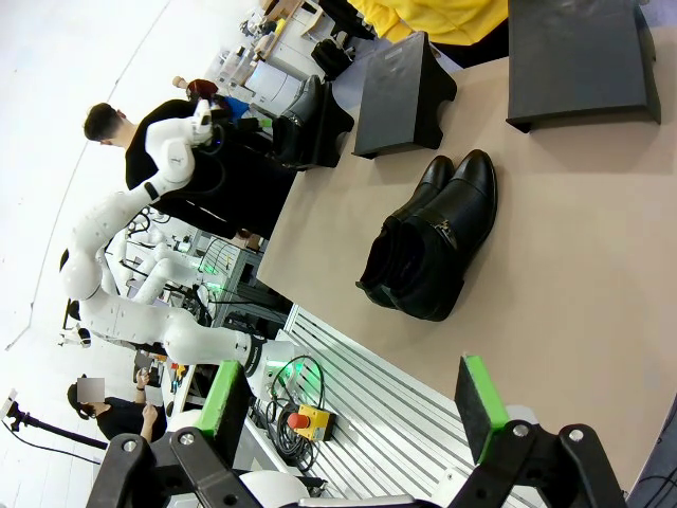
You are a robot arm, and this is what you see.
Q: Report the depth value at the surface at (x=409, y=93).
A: 67.6 cm.
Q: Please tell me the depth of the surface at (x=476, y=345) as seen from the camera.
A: 47.4 cm.
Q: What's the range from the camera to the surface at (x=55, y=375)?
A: 342.2 cm.
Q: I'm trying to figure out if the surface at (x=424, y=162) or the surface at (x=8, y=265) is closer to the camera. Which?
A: The surface at (x=424, y=162).
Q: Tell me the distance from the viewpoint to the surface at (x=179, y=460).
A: 8.7 cm.
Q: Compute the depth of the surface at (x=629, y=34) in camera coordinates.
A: 29.8 cm.
